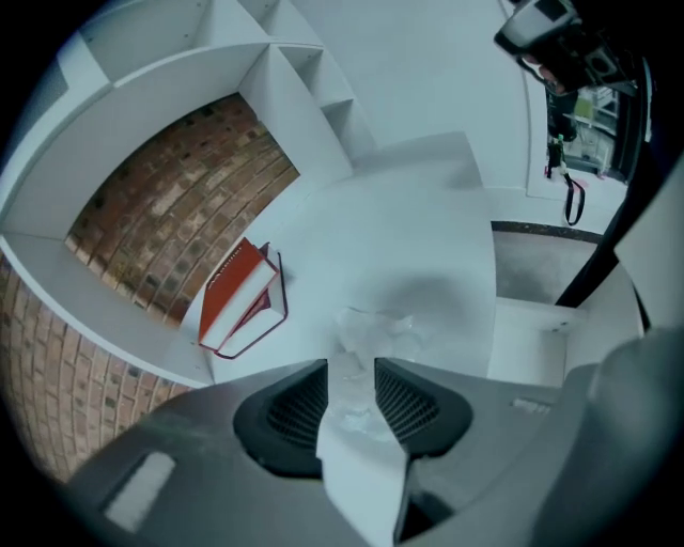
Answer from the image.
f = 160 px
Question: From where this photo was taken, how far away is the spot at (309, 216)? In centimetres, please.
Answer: 43.6 cm

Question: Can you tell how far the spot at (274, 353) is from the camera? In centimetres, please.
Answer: 21.7 cm

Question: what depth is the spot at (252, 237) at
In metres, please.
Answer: 0.475 m

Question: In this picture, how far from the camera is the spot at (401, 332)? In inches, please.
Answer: 6.2 in

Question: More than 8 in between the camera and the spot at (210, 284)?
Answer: yes

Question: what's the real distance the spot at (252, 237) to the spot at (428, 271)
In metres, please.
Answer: 0.511 m

